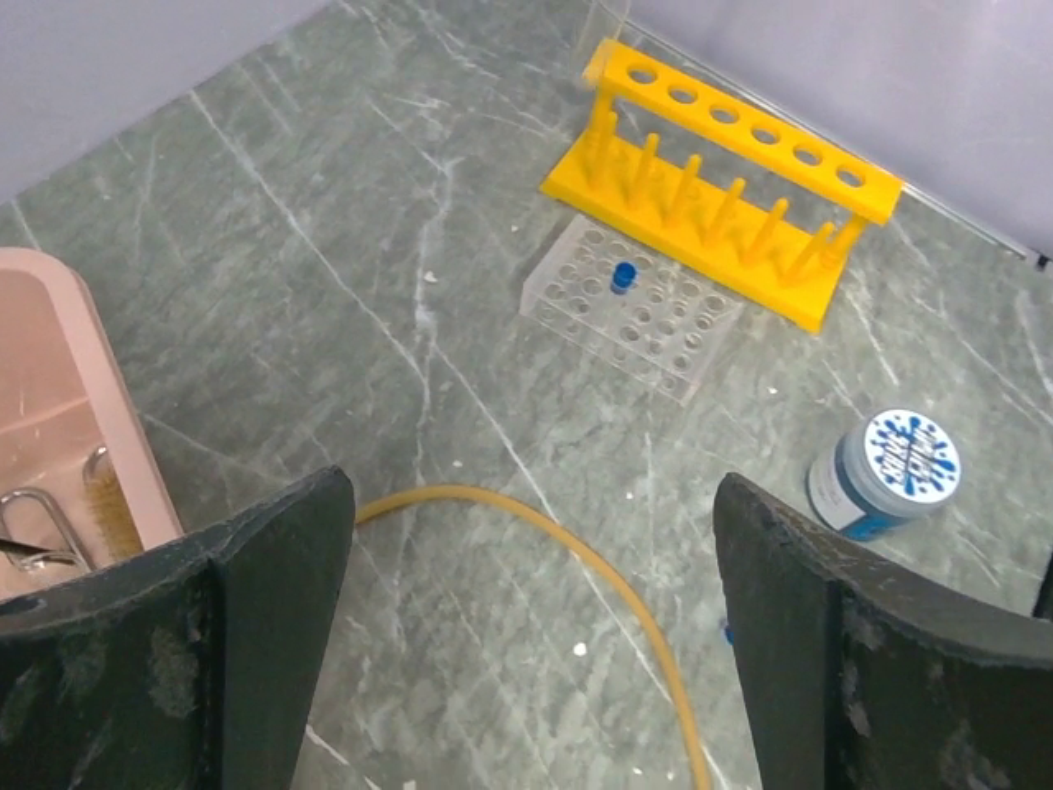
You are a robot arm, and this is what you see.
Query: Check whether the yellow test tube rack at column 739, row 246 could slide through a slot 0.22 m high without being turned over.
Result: yes
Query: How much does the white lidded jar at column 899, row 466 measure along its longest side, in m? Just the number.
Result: 0.089
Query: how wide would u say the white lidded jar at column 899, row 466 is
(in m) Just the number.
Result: 0.058
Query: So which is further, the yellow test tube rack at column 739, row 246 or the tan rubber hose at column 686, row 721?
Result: yellow test tube rack
